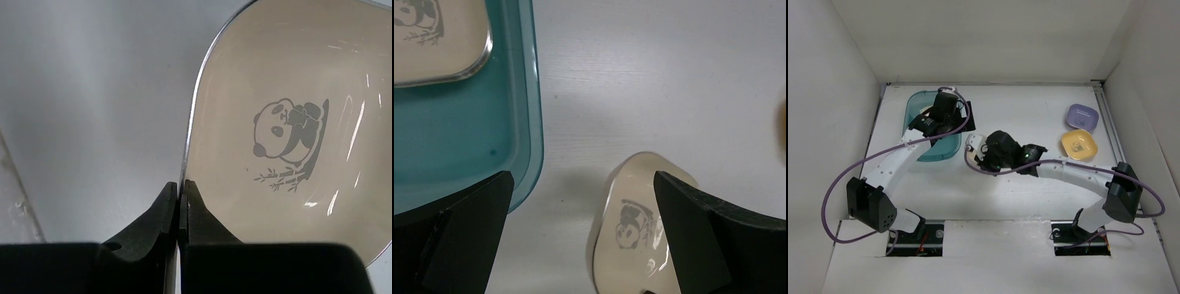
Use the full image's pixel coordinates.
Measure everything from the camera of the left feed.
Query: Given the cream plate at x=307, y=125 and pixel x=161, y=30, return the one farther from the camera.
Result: Pixel x=161, y=30
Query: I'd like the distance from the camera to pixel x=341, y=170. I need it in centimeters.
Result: 19.7 centimeters
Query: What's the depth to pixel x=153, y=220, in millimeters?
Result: 94 millimeters
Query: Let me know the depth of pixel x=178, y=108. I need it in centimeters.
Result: 28.7 centimeters
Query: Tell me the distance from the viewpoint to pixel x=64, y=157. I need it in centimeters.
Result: 28.3 centimeters
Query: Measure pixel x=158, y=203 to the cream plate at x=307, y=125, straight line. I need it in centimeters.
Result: 11.2 centimeters
